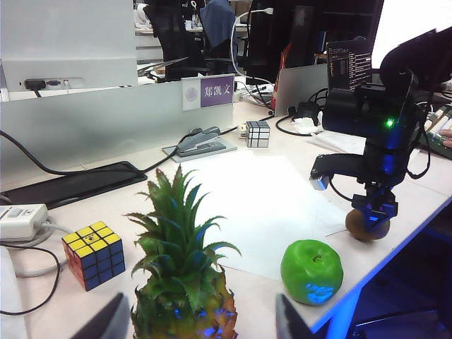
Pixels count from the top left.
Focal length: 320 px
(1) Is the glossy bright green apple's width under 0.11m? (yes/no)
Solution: yes
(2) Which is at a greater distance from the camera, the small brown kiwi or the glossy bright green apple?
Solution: the small brown kiwi
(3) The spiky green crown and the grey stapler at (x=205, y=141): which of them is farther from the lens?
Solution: the grey stapler
